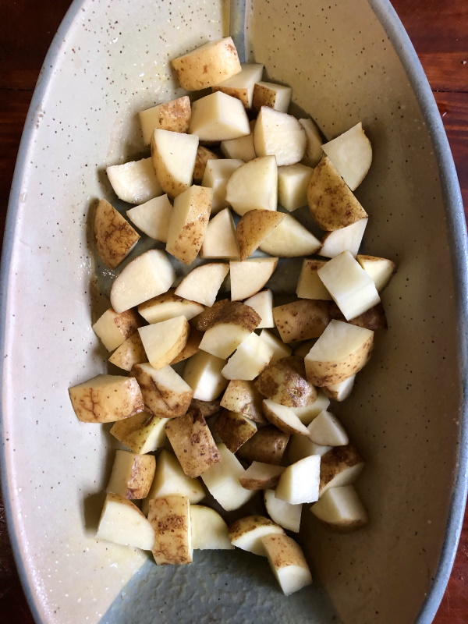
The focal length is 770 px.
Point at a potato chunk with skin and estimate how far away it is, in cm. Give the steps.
Location: (106, 398)
Edges: (72, 402), (141, 395)
Size in pixels = √((141 − 72)² + (402 − 395)²) = 69 px
Real size ≈ 3.2 cm
Distance = focal length × real size / size in pixels = 770 × 3.2 / 69 = 35.7 cm
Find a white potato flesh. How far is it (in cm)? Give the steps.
Location: (349, 285)
Edges: (331, 258), (366, 310)
Size in pixels = √((366 − 331)² + (310 − 258)²) = 63 px
Real size ≈ 2.9 cm
Distance = focal length × real size / size in pixels = 770 × 2.9 / 63 = 35.4 cm
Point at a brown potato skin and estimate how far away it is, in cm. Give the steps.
Location: (287, 383)
Edges: (261, 372), (316, 396)
Size in pixels = √((316 − 261)² + (396 − 372)²) = 60 px
Real size ≈ 2.9 cm
Distance = focal length × real size / size in pixels = 770 × 2.9 / 60 = 37.2 cm
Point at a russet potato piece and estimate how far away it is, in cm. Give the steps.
Location: (189, 223)
Edges: (180, 260), (199, 186)
Size in pixels = √((199 − 180)² + (260 − 186)²) = 76 px
Real size ≈ 3.6 cm
Distance = focal length × real size / size in pixels = 770 × 3.6 / 76 = 36.5 cm
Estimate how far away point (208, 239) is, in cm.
37.6
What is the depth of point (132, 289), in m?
0.371
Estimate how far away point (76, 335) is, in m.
0.367
